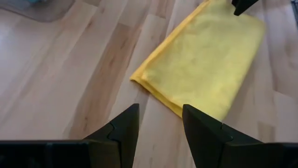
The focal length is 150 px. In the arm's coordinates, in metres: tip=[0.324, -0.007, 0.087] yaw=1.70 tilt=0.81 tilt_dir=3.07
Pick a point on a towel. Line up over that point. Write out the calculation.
Towel: pixel (205, 61)
Going straight down, the gripper lands at: (141, 132)
Gap right in the image ~ 0.111 m
Gap up in the image ~ 0.126 m
Image right, in the arm's axes = (cos(yaw), sin(yaw)) = (cos(1.70), sin(1.70)) = (-0.129, 0.992)
Image up, in the arm's axes = (-sin(yaw), cos(yaw)) = (-0.992, -0.129)
Move = gap right * image right + gap up * image up = 0.111 * (-0.129, 0.992) + 0.126 * (-0.992, -0.129) = (-0.139, 0.094) m
Target = tip + move = (0.324, -0.007) + (-0.139, 0.094) = (0.185, 0.087) m
Length of the move = sqrt((-0.139)**2 + 0.094**2) = 0.168 m
Lined up before moving (within 0.02 m)? 0.168 >= 0.02, so no
